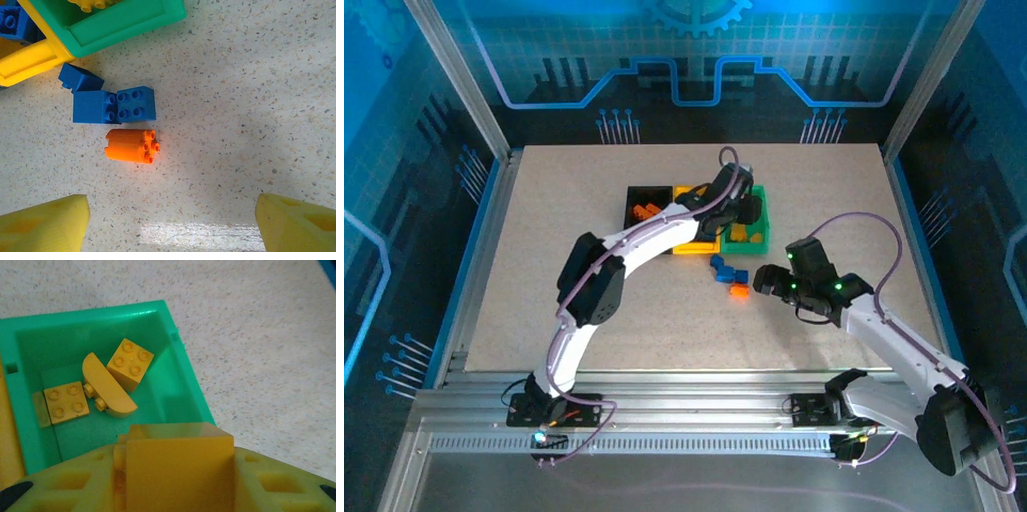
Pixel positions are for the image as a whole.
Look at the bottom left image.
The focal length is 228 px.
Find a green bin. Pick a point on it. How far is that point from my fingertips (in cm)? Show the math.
Where the fingertips would meet: pixel (174, 458), depth: about 9.3 cm
Green bin: pixel (180, 347), depth: about 17.8 cm
Ahead = object depth - fingertip depth = 17.8 - 9.3 = 8.5 cm
Right of the fingertips: about 0.6 cm
Down from the fingertips: about -5.6 cm
Distance = sqrt(ahead^2 + right^2 + down^2) = sqrt(8.5^2 + 0.6^2 + (-5.6)^2) = 10.2 cm
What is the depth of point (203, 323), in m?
0.293
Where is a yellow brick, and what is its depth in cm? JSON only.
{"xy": [180, 449], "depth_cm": 6.9}
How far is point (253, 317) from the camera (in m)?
0.326
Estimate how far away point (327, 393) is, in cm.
32.4
